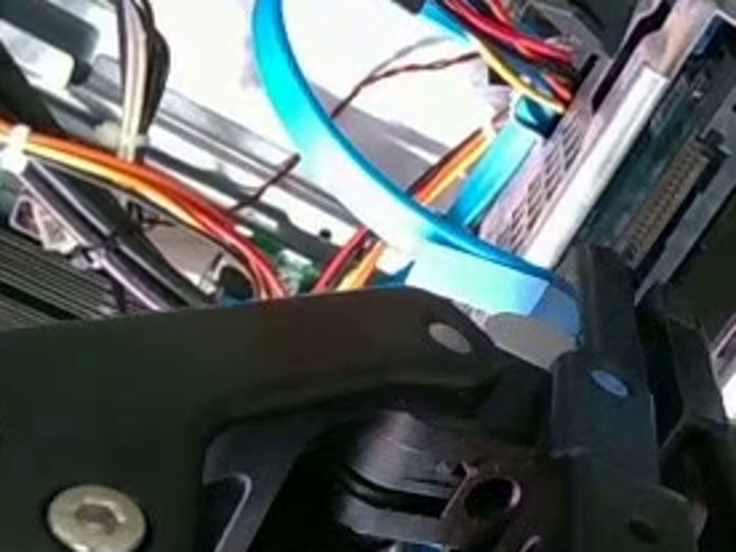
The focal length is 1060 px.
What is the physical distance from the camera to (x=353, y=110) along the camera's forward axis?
0.316 m

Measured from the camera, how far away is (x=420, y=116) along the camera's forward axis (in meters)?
0.313

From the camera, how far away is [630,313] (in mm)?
136

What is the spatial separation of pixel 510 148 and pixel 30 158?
9.6cm

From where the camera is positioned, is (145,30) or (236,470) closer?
(236,470)

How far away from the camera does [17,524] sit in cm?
7.2

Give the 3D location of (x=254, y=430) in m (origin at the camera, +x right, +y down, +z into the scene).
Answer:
(-0.009, 0.013, 0.093)

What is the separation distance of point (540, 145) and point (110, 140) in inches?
5.83

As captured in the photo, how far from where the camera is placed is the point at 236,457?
0.303ft

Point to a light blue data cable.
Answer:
(310, 110)

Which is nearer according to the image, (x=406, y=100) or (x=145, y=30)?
(x=145, y=30)

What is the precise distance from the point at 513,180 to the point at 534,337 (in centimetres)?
10.5

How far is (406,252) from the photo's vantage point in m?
0.152

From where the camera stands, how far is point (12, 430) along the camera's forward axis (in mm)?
80

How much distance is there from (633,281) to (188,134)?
19.6 centimetres

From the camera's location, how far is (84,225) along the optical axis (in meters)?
0.253

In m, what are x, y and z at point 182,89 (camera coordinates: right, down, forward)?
(-0.051, -0.053, 0.322)

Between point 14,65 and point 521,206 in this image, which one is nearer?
point 521,206
